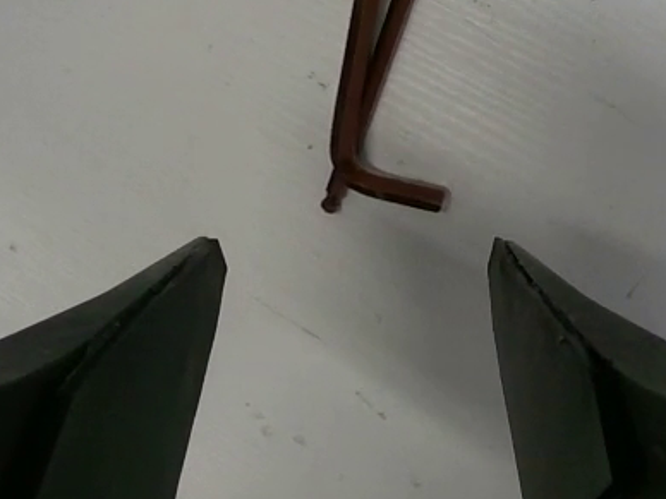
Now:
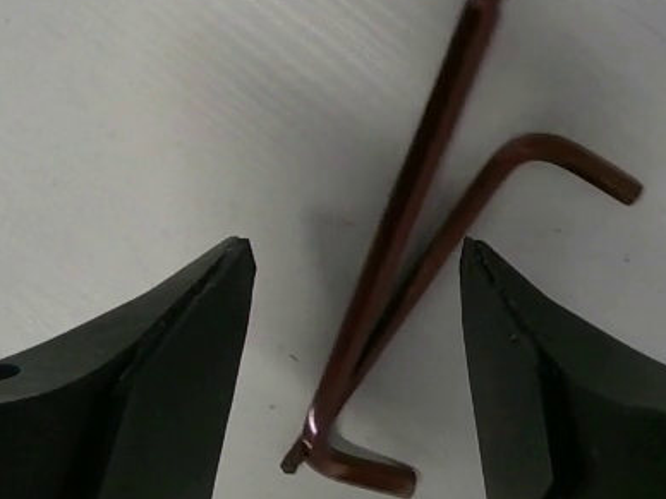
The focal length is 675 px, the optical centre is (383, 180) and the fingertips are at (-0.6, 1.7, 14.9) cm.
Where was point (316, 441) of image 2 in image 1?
[349, 173]
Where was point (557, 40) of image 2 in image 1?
out of view
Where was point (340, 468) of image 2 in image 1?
[372, 185]
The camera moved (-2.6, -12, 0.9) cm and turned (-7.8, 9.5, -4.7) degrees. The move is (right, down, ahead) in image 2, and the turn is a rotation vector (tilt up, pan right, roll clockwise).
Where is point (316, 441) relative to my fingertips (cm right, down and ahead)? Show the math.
Match in image 1: (349, 173)
Lens distortion: small
Corrected for the turn = (349, 173) rotated by (7.8, -9.5, 4.7) degrees = (238, 71)
Shift in y = 71 - 441 = -370 px
Pixels from centre = 71 - 180 = -109 px
Depth = (focal length * move down - pixels from centre * move ahead) / shift = (675 * (-12) - (-109) * 0.9) / (-370) = (-8100 - (-98.1)) / (-370) = -8001.9 / (-370) = 21.6 cm
Right of the camera = (x - centre x) * depth / focal length = (316 - 383) * 21.6 / 675 = -2.1 cm
Down from the camera = (y - centre y) * depth / focal length = (441 - 180) * 21.6 / 675 = 8.4 cm
Offset = (right, down, depth) - fingertips = (-2.1, 8.4, 21.6) - (-0.6, 1.7, 14.9) = (-1.5, 6.7, 6.7) cm
Would closing now pinch that exact spot? no
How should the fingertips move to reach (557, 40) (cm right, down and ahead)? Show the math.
Match in image 1: out of view, so can't triangulate
Estimated depth: about 15.1 cm
Right of the camera = (x - centre x) * depth / focal length = (557 - 383) * 15.1 / 675 = 3.9 cm
Down from the camera = (y - centre y) * depth / focal length = (40 - 180) * 15.1 / 675 = -3.1 cm
Offset = (right, down, depth) - fingertips = (3.9, -3.1, 15.1) - (-0.6, 1.7, 14.9) = (4.5, -4.8, 0.2) cm
Would closing now pinch that exact spot? no
